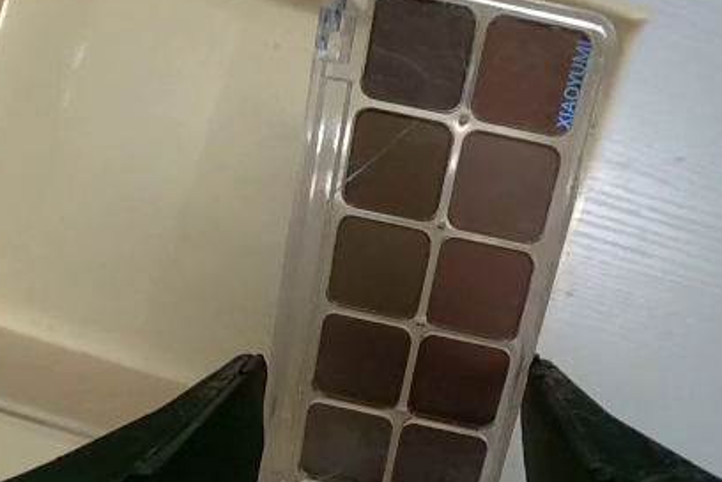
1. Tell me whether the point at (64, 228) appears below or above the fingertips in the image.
above
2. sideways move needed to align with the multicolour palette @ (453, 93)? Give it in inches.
right by 0.5 inches
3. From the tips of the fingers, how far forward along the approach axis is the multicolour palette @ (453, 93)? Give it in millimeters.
27 millimeters
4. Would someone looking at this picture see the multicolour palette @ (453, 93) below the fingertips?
no
